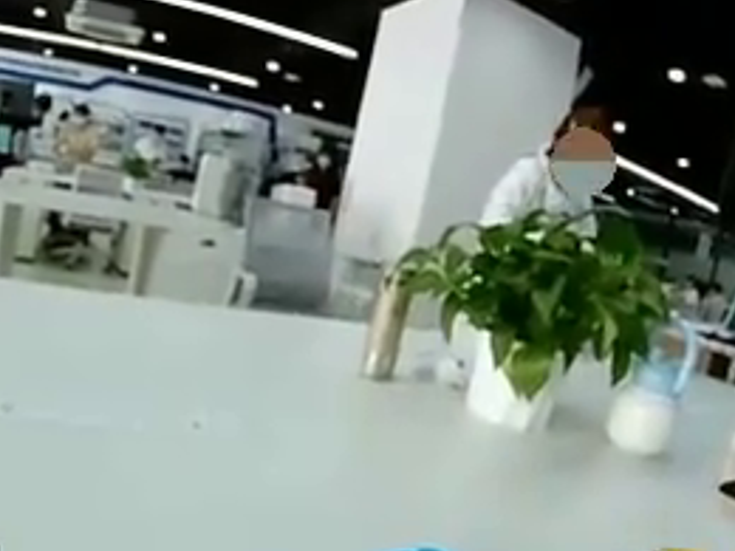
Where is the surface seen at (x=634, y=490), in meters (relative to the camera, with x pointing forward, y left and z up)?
(0.661, -0.337, -0.267)

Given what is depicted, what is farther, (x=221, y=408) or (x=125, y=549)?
(x=221, y=408)

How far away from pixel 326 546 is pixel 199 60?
203.37 inches

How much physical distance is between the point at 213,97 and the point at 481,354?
4.79m

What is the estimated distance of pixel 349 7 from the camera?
412.3 centimetres

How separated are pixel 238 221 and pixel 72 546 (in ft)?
9.72

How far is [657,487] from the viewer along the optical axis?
2.213 ft

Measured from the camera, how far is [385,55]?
11.552 feet

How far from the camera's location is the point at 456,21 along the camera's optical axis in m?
2.94

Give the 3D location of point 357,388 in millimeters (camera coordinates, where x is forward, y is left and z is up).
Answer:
(851, 13, -163)

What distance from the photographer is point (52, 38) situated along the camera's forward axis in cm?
451.1

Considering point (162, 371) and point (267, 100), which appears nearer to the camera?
point (162, 371)

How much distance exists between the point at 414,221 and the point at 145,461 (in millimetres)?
2628

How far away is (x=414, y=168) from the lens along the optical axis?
3094mm

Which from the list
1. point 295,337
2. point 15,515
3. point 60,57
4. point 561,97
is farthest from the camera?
point 60,57

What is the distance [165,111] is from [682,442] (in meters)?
5.00

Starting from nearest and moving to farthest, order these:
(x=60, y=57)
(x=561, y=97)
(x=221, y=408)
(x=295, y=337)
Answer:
(x=221, y=408)
(x=295, y=337)
(x=561, y=97)
(x=60, y=57)

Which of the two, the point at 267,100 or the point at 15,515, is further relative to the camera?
the point at 267,100

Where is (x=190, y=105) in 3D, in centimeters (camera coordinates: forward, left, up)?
(502.9, 156.8, 152.0)

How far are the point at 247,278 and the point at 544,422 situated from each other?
70.32 inches

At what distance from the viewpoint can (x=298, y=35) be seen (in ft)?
15.29

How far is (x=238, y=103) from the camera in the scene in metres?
5.12

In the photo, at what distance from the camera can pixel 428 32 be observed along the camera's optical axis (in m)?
3.17
